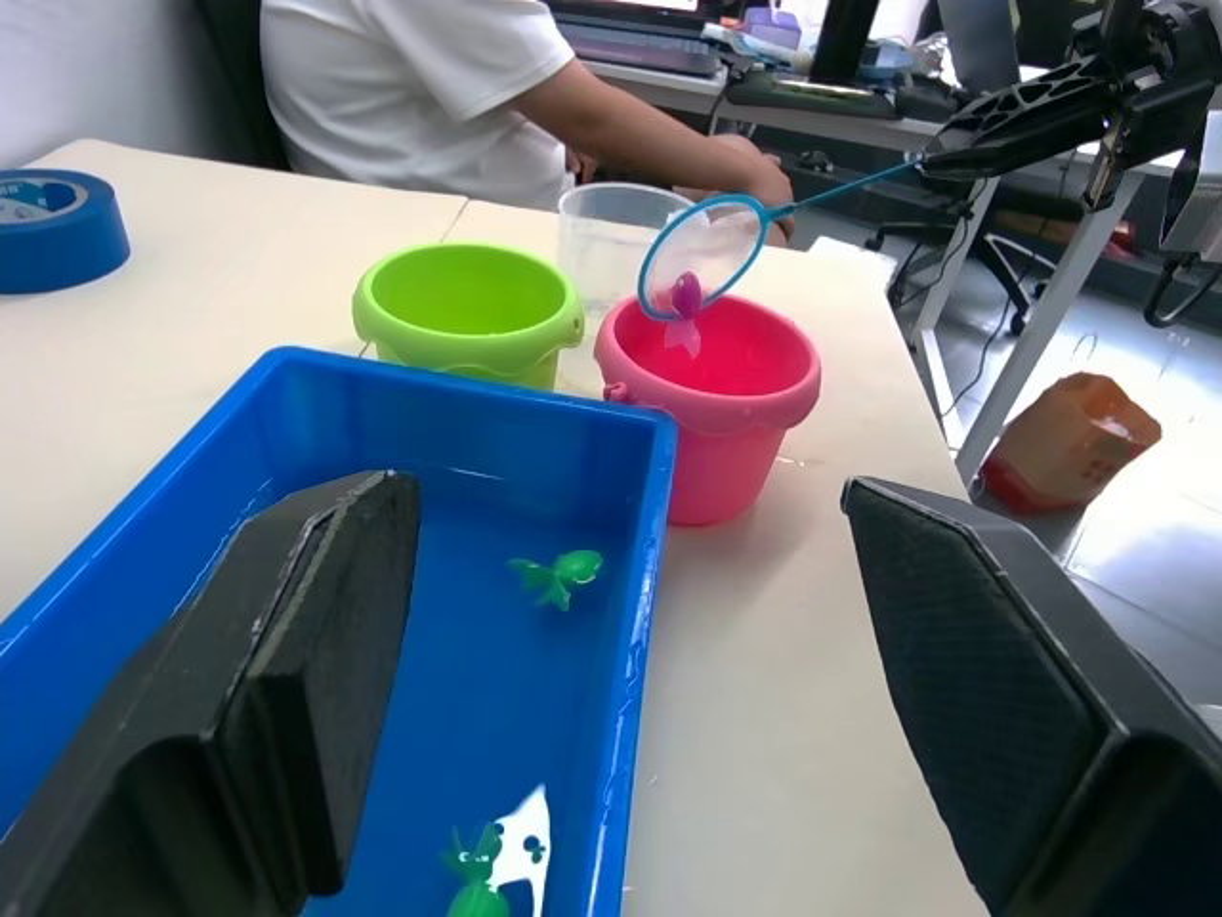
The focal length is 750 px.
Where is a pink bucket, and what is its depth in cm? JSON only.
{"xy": [728, 434], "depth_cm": 36.0}
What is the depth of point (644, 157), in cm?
86.2
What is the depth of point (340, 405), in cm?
36.6
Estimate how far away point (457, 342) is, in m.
0.366
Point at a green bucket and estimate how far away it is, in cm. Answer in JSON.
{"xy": [468, 310], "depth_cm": 44.9}
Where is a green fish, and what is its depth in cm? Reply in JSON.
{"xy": [575, 568], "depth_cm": 33.9}
